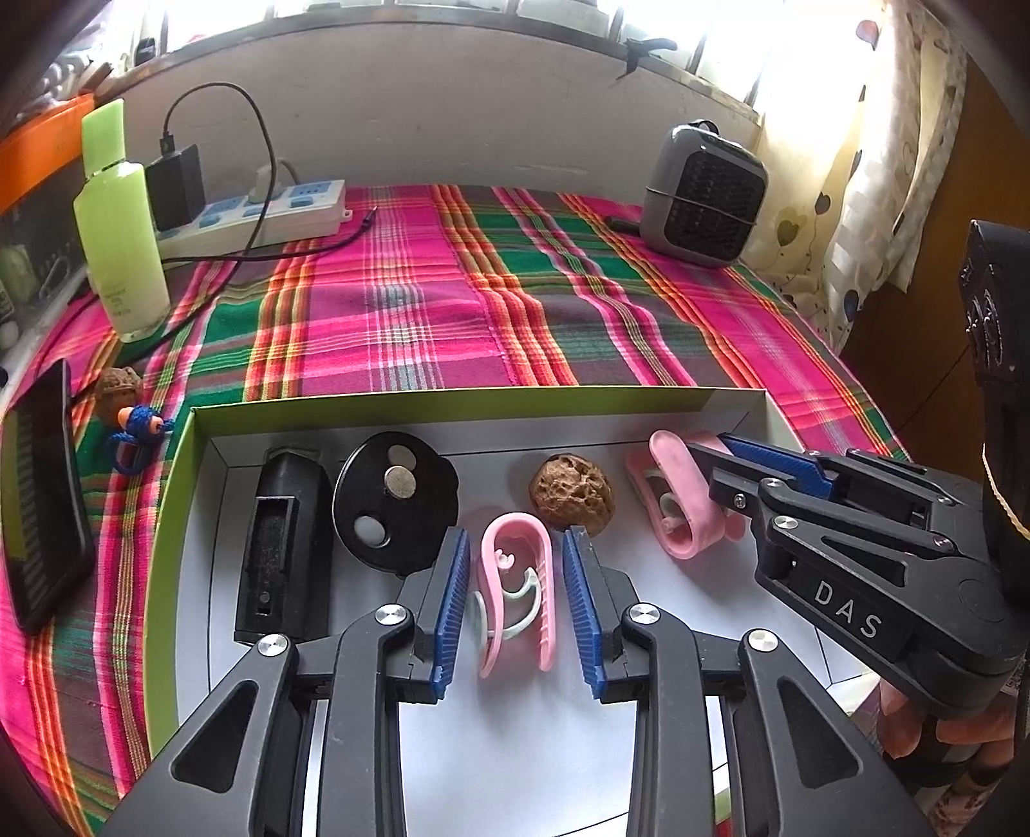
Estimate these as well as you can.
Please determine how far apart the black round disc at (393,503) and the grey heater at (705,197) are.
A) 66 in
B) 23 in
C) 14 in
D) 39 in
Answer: C
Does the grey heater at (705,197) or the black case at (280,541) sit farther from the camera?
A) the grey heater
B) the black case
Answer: A
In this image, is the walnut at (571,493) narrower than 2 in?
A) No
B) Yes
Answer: B
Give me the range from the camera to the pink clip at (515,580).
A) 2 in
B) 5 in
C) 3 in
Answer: B
